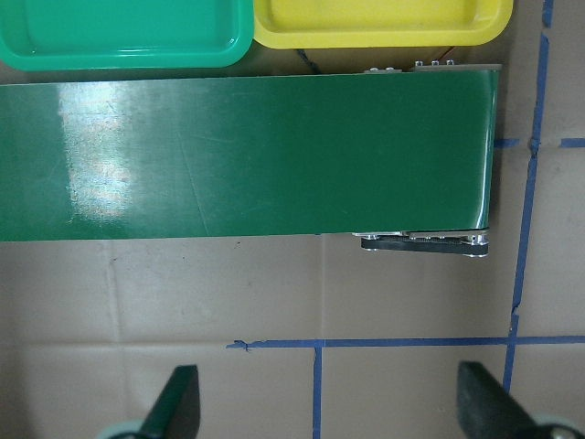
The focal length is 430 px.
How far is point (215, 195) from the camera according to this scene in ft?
1.338

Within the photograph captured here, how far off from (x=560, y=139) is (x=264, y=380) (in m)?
0.447

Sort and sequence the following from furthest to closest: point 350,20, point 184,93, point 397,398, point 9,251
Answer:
point 397,398
point 9,251
point 350,20
point 184,93

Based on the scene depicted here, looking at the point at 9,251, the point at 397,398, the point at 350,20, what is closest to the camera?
the point at 350,20

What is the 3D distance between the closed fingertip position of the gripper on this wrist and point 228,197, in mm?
271

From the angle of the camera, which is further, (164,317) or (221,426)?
(221,426)

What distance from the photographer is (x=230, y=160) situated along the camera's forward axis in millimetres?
401

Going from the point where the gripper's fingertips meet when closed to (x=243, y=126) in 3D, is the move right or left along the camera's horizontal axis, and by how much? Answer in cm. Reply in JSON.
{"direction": "left", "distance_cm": 5.9}

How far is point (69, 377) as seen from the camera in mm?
537

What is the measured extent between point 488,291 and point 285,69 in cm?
34.9

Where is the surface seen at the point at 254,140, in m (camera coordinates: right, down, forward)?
(-0.037, -0.074, 0.396)

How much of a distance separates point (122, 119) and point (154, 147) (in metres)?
0.038

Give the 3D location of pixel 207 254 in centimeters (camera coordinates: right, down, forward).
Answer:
(-10.2, 4.1, 49.8)

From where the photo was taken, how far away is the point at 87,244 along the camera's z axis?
1.626 feet

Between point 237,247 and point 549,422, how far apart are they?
46.6cm

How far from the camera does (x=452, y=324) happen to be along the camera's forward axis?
1.699 ft

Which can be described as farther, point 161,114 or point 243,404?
point 243,404

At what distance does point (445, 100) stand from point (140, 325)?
0.425 metres

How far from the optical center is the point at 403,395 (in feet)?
1.773

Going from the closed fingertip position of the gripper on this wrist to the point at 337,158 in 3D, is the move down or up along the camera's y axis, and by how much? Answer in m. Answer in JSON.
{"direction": "up", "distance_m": 0.115}

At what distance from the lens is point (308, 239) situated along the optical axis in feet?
1.620

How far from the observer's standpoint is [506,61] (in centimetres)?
44.9

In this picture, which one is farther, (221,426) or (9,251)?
(221,426)

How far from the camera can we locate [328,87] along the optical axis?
38.5 centimetres

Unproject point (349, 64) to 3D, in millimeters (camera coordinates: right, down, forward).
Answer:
(58, -164, 450)

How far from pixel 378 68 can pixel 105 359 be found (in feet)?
1.557

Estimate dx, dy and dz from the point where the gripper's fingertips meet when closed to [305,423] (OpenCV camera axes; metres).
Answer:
(0.003, 0.207, 0.390)
